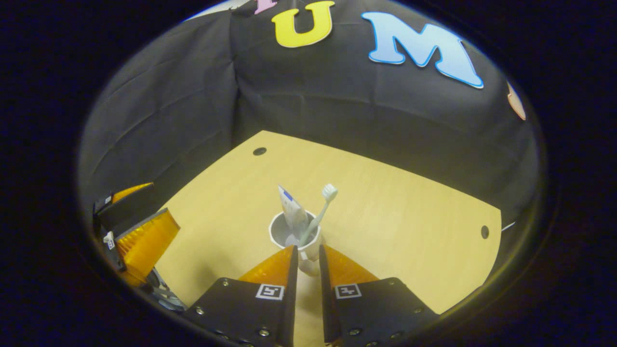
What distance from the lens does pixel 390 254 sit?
0.259 m

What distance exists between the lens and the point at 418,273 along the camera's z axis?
0.677ft

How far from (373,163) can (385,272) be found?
37.8 centimetres

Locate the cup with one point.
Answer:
(295,237)

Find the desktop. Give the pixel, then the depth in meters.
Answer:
(409,217), 0.312 meters

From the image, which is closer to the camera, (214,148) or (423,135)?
(423,135)

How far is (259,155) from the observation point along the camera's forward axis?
1.914ft

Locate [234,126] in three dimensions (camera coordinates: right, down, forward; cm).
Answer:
(-42.2, -42.9, 83.1)

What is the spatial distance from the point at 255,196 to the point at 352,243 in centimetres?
28.6

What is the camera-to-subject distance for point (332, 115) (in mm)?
487

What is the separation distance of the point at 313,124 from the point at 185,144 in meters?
0.874

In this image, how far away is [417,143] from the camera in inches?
14.02

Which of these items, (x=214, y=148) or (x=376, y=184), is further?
(x=214, y=148)

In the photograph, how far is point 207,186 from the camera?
0.495 metres

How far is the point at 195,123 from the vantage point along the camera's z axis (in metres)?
0.783

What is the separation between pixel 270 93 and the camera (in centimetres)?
58.5

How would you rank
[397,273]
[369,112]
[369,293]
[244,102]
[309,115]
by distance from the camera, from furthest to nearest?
1. [244,102]
2. [309,115]
3. [369,112]
4. [397,273]
5. [369,293]

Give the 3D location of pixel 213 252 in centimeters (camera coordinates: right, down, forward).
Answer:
(-22.2, 17.7, 31.4)

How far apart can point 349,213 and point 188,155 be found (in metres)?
1.096
